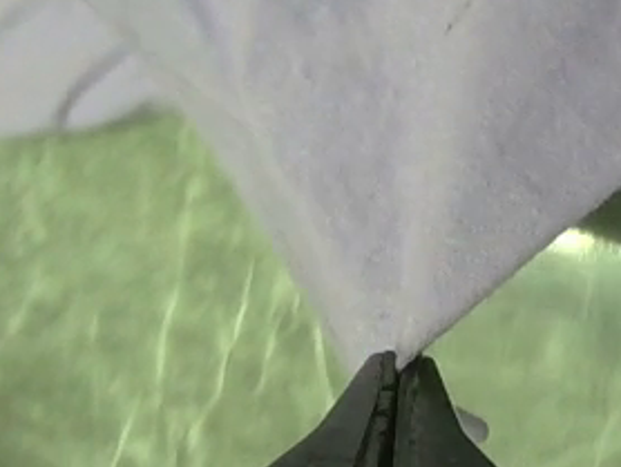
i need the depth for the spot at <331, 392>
0.281 meters
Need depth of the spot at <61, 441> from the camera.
0.387 meters
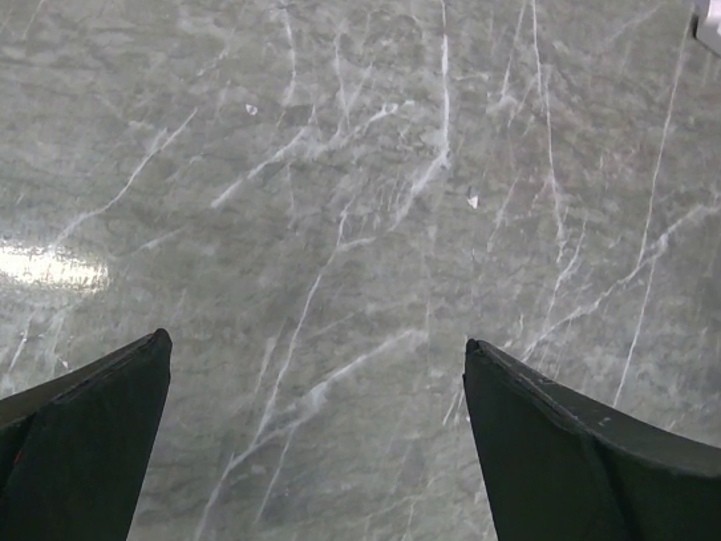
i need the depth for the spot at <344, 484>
0.322 meters
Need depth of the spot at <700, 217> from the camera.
0.542 meters
